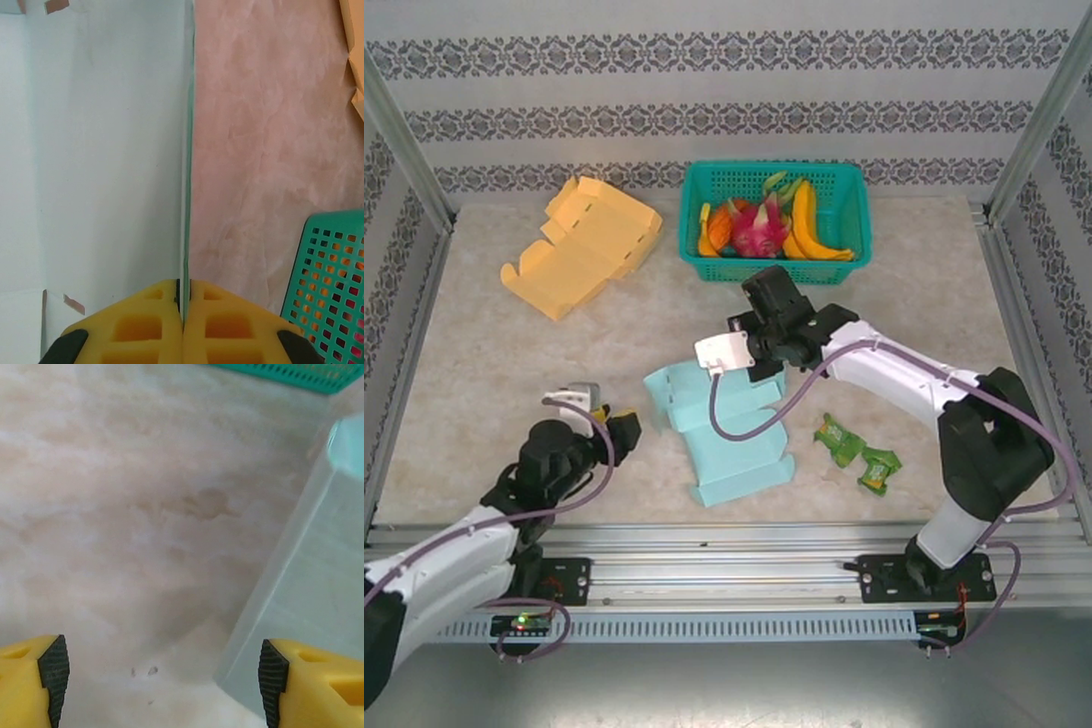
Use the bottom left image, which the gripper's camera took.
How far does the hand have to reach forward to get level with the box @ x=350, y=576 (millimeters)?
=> About 17 mm
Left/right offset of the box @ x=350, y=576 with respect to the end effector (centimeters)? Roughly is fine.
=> 5 cm to the right
